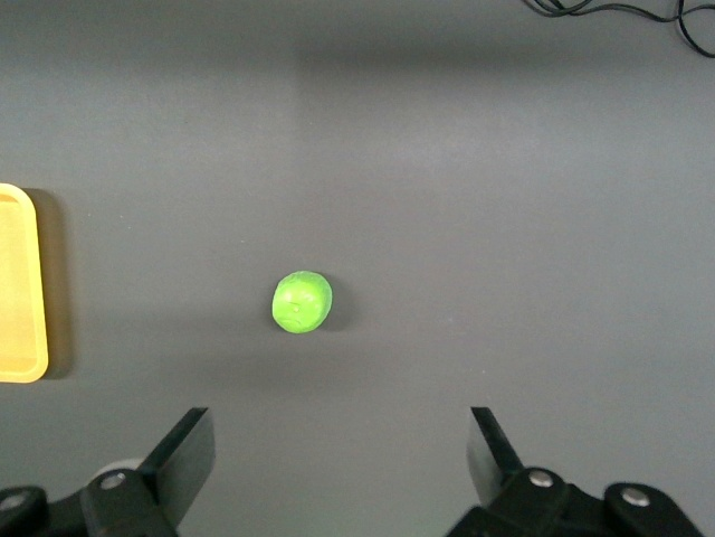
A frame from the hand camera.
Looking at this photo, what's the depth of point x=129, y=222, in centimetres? 56.8 centimetres
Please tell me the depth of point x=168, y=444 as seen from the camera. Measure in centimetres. 12.5 centimetres
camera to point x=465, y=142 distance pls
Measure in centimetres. 53.5 centimetres
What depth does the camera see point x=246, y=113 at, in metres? 0.538 metres
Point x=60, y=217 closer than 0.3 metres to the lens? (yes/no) no
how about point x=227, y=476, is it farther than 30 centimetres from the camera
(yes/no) yes
